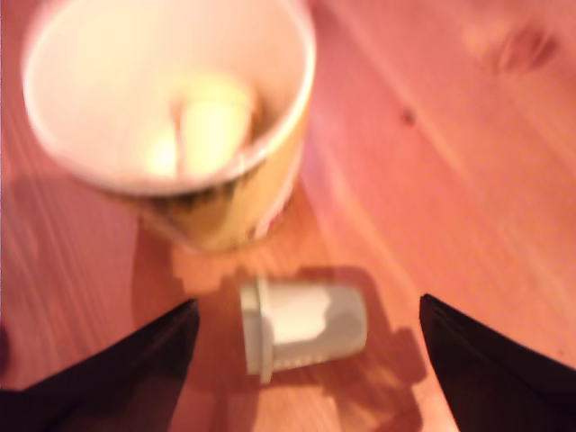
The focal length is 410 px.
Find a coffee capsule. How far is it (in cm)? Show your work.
Location: (302, 326)
Endpoints: (243, 333), (367, 321)
Size in the image = √((367 - 243)² + (333 - 321)²) = 125 px
Real size ≈ 4.5 cm
Depth = focal length · real size / size in the image = 410 · 4.5 / 125 = 14.8 cm
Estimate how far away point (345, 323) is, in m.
0.145
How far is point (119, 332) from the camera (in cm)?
16.9
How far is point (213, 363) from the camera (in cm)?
16.3
